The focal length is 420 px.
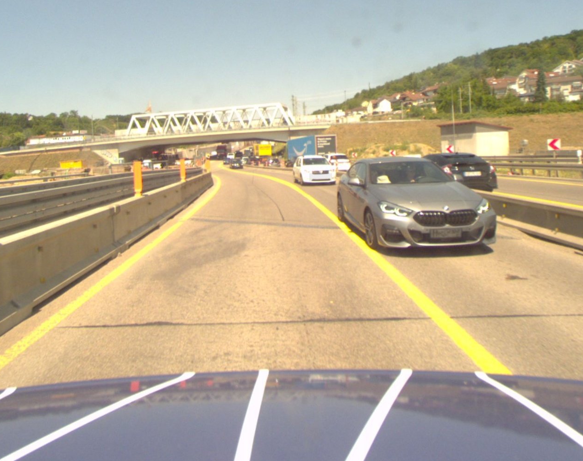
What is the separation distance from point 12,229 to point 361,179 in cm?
664

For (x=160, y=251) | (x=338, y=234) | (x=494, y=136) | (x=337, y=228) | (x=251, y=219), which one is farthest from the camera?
(x=494, y=136)

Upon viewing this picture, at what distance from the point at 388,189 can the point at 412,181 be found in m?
1.66

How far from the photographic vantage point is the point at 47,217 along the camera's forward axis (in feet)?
22.6

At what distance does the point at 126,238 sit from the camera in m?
7.42

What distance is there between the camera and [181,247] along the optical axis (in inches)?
312

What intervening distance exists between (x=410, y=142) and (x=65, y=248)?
73462 mm

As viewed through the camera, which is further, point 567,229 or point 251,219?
point 251,219

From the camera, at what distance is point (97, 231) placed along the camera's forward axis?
6.19 meters

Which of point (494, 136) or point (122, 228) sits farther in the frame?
point (494, 136)

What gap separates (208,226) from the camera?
10.2 meters

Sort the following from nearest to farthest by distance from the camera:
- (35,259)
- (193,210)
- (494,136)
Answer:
(35,259)
(193,210)
(494,136)

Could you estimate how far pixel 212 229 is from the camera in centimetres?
969

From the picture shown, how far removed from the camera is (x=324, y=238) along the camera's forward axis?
28.4 feet

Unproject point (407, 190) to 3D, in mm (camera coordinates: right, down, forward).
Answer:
(2082, -754, 7814)

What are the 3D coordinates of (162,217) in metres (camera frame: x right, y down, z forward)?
(-3.18, -0.33, 10.15)

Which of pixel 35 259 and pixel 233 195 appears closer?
pixel 35 259

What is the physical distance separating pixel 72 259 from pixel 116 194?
4835 millimetres

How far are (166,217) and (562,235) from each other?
26.8ft

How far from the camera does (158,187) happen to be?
527 inches

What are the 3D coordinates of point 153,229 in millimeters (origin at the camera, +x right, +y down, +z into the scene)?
(-3019, -30, 9061)

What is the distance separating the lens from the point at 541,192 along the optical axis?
15442 mm

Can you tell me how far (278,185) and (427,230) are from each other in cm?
1734
